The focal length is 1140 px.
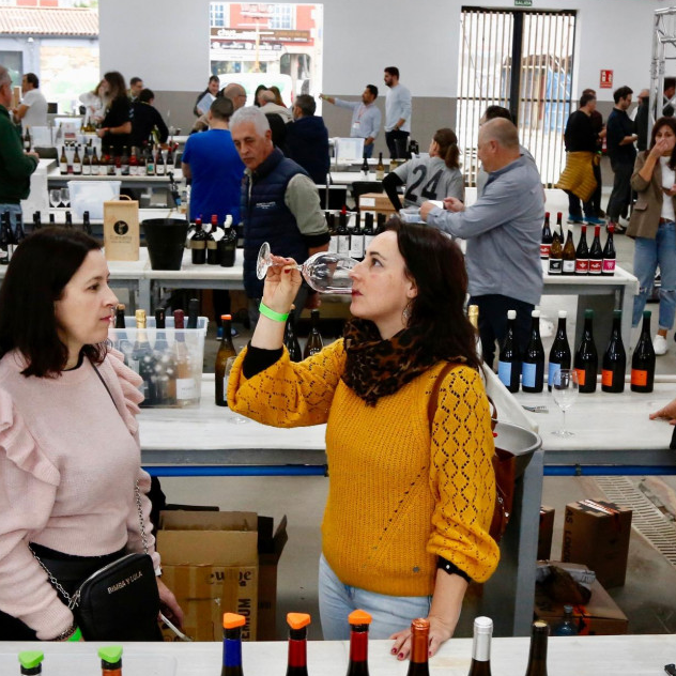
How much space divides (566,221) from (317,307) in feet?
21.5

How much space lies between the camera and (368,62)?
17.6m

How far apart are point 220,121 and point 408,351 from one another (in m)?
5.48

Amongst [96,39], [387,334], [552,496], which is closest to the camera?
[387,334]

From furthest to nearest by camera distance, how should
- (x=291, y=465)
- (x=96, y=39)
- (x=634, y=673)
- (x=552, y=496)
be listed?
(x=96, y=39)
(x=552, y=496)
(x=291, y=465)
(x=634, y=673)

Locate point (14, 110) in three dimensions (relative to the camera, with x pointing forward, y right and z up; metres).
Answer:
(10.28, -2.90, 2.04)

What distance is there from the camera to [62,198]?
8.44m

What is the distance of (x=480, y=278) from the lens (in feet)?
16.4

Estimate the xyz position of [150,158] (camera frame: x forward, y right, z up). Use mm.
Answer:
(10747, -1756, 1671)

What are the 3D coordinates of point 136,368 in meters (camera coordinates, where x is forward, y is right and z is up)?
(3.51, -0.62, -0.09)

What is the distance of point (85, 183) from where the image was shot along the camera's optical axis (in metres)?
7.48

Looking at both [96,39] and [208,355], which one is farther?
[96,39]

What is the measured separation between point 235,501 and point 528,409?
168 centimetres

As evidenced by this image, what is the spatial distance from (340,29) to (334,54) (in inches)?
14.4

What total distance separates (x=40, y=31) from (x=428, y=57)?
19.4ft

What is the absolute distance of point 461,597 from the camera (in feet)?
6.73

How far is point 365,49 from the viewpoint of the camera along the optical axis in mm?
17539

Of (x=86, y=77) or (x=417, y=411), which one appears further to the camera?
(x=86, y=77)

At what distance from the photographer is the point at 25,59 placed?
17.7 metres

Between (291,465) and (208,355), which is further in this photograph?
(208,355)

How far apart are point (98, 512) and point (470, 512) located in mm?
709

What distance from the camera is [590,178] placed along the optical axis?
12918 millimetres

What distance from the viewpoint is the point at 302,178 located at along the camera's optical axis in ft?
16.3
